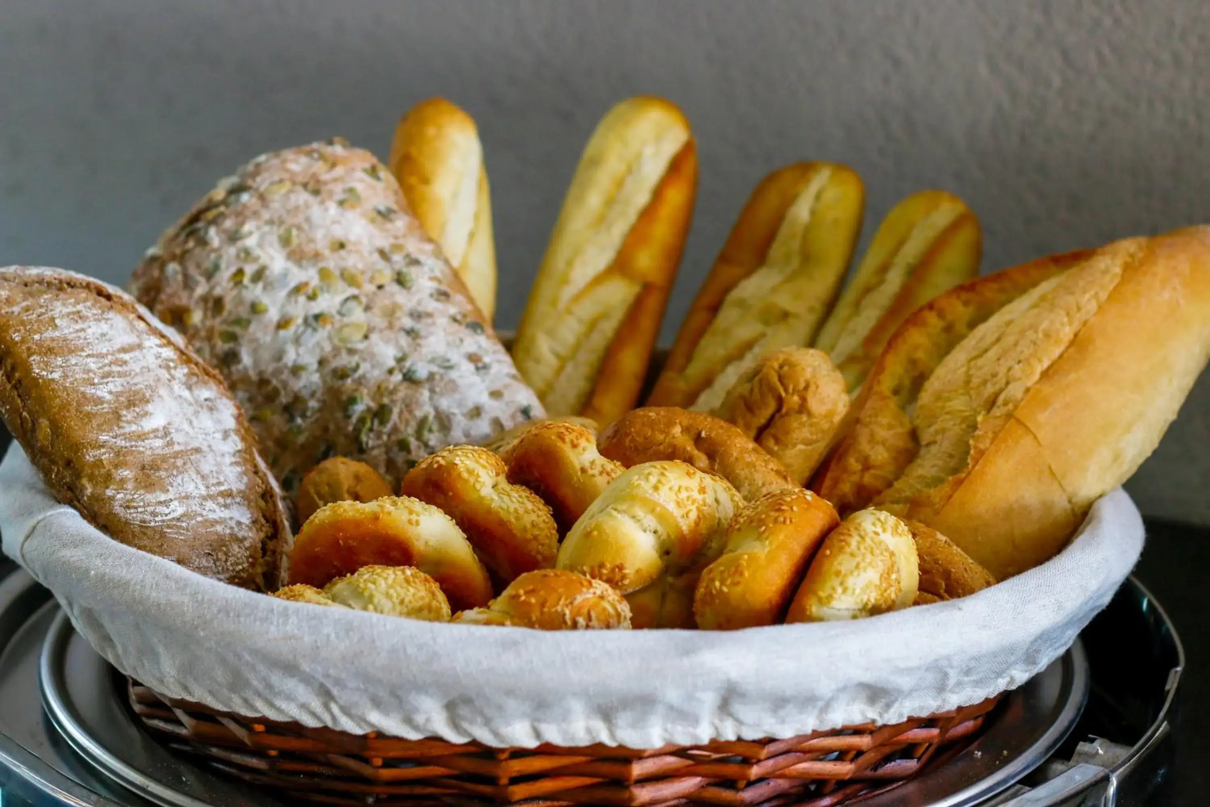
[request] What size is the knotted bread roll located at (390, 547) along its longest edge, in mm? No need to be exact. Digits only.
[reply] 91
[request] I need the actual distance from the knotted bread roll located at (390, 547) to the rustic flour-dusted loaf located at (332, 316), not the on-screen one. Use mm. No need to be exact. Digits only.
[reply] 272
